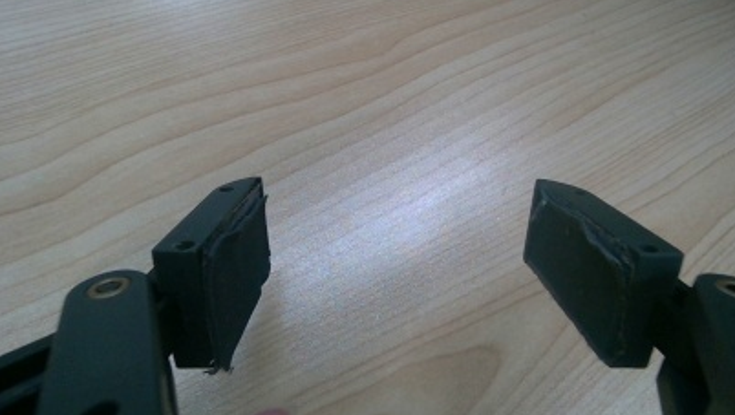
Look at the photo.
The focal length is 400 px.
Operator: So is the light wooden table at <370, 74> further from the camera than 70 mm, would you say?
Robot: Yes.
Operator: What depth does the camera see the point at <372, 74> at? Report lengths in mm. Roughly is fine.
Robot: 169
Operator: So how far away from us is the point at <521, 127> in this picture? Report lengths in mm. Roughly is fine.
Robot: 165
Operator: What is the range offset of the point at <330, 165> behind the point at <370, 381>? Report lengths in mm. Roughly is fine.
Robot: 32
